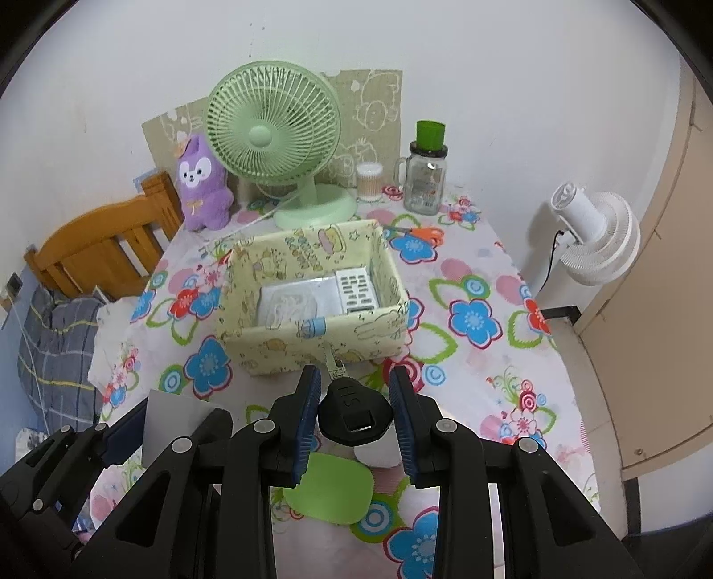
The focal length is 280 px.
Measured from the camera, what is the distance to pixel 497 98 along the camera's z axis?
0.424 metres

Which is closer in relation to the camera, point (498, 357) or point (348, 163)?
point (498, 357)

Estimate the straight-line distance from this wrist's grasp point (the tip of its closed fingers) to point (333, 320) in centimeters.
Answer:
12.5

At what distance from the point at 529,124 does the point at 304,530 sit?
865 mm

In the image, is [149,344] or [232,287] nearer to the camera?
[232,287]

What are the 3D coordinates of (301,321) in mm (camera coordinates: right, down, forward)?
(-49, 15, 249)

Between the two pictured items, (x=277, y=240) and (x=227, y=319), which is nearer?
(x=227, y=319)

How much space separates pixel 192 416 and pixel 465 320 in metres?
0.342

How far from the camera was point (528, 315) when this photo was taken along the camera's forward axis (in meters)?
0.355

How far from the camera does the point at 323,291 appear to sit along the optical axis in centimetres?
38.9

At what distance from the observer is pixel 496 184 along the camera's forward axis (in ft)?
2.001

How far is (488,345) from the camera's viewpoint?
33.1 cm

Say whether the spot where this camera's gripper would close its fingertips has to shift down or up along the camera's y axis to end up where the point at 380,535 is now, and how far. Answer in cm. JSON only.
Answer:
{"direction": "down", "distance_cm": 19.2}

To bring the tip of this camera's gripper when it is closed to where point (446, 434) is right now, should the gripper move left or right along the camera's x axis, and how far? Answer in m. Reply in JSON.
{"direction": "right", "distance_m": 0.026}

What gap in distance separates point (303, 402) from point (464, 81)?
648 millimetres

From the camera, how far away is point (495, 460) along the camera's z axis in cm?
6.4

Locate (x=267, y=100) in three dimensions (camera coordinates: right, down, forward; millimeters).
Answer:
(-112, -263, 268)

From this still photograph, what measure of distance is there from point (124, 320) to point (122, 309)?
0.044 m

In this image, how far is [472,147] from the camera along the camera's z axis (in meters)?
0.531

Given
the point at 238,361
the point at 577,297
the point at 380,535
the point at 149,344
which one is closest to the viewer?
the point at 380,535

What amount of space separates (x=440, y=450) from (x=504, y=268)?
432 mm

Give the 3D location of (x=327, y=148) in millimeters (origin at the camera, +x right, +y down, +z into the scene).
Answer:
(-40, -228, 352)

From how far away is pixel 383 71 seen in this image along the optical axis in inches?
15.62

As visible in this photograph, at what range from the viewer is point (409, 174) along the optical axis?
1.531 feet

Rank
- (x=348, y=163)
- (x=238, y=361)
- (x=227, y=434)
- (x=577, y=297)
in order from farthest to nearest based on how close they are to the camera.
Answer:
(x=577, y=297) > (x=348, y=163) > (x=238, y=361) > (x=227, y=434)

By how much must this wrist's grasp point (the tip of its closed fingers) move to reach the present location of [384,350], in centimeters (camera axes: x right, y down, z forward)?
(3.3, 1.5, 17.9)

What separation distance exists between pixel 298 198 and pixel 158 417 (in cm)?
50.6
